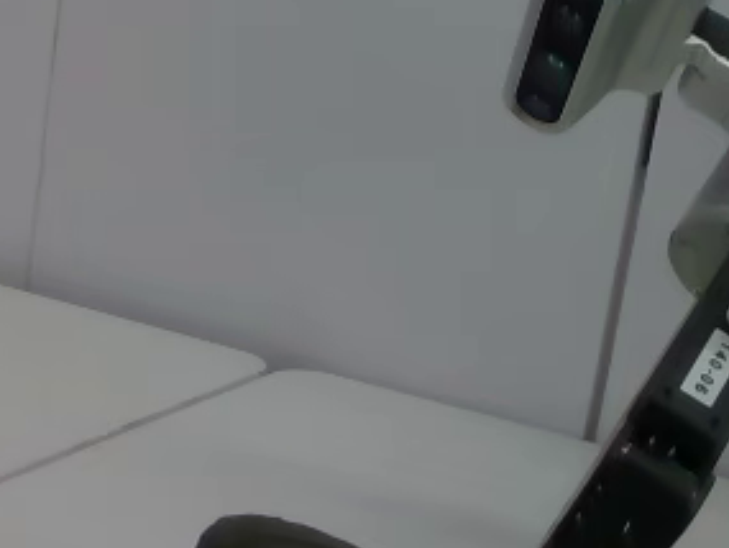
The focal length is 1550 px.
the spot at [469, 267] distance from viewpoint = 0.882 metres.
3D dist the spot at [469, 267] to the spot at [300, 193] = 0.111 metres.
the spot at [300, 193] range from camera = 0.913 metres.
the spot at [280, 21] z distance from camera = 0.900 metres.
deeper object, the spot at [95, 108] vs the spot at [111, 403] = The spot at [95, 108].
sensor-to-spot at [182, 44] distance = 0.926 metres.
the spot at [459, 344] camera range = 0.891 metres.
